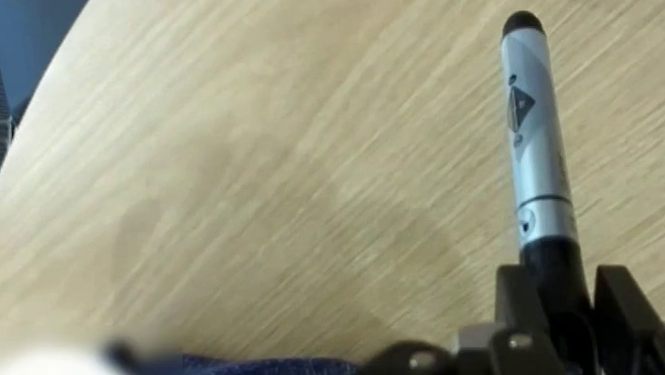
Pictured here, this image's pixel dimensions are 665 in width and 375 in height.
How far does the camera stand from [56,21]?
0.832 m

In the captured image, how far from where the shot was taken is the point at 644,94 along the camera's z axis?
9.09 inches

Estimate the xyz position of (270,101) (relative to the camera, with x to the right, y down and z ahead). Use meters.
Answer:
(-0.026, -0.037, 0.313)

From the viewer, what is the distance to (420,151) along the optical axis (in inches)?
10.87

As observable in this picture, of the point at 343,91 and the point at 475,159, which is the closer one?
the point at 475,159

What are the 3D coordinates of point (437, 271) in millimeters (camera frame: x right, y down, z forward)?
(43, 34, 274)

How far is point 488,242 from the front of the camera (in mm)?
263

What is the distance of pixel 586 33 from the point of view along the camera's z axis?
0.789 ft

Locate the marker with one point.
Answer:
[535, 127]

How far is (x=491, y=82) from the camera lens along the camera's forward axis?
259mm

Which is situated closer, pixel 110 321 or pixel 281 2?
pixel 281 2

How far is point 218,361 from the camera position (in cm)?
32.3

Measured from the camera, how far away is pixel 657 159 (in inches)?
9.03

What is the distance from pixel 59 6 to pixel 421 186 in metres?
0.674

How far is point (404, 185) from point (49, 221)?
213 millimetres

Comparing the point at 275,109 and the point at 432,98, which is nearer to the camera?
the point at 432,98

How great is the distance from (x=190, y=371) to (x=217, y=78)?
13.1 centimetres
